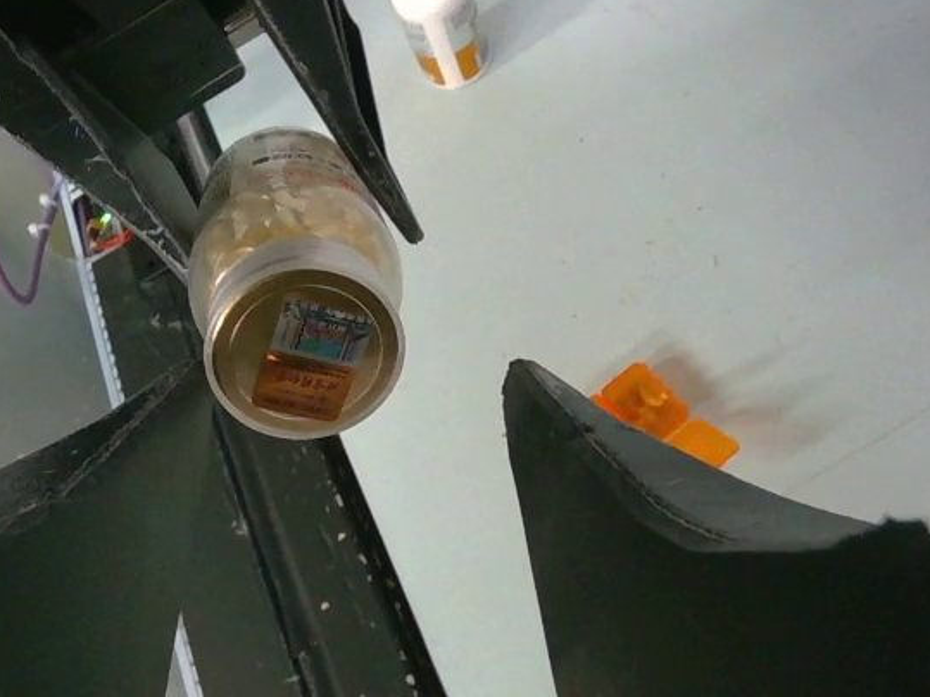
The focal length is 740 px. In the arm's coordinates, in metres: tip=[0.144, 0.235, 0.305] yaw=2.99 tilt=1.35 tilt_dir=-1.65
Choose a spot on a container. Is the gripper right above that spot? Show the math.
Container: at (297, 264)
Where the gripper would land: (359, 371)
Error right in the picture ≈ -0.005 m
Error up in the picture ≈ 0.014 m
Picture right, in the arm's axes = (cos(yaw), sin(yaw)) = (cos(2.99), sin(2.99)) = (-0.989, 0.151)
Picture up, in the arm's axes = (-sin(yaw), cos(yaw)) = (-0.151, -0.989)
Move = error right × picture right + error up × picture up = -0.005 × (-0.989, 0.151) + 0.014 × (-0.151, -0.989) = (0.003, -0.015) m
Target = tip + move = (0.144, 0.235) + (0.003, -0.015) = (0.147, 0.220) m
Length of the move = √(0.003² + (-0.015)²) = 0.015 m
Lined up (within 0.02 m)? 0.015 < 0.02, so yes
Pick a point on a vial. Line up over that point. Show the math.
Vial: at (433, 2)
Where the gripper would land: (359, 371)
Error right in the picture ≈ -0.019 m, ignoring height (the point only appears right of the landing spot because of the viewpoint)
Error up in the picture ≈ 0.305 m
Picture right, in the arm's axes = (cos(yaw), sin(yaw)) = (cos(2.99), sin(2.99)) = (-0.989, 0.151)
Picture up, in the arm's axes = (-sin(yaw), cos(yaw)) = (-0.151, -0.989)
Move = error right × picture right + error up × picture up = -0.019 × (-0.989, 0.151) + 0.305 × (-0.151, -0.989) = (-0.027, -0.305) m
Target = tip + move = (0.144, 0.235) + (-0.027, -0.305) = (0.117, -0.070) m
Length of the move = √((-0.027)² + (-0.305)²) = 0.306 m
Lined up before moving (within 0.02 m)? 0.306 ≥ 0.02, so no
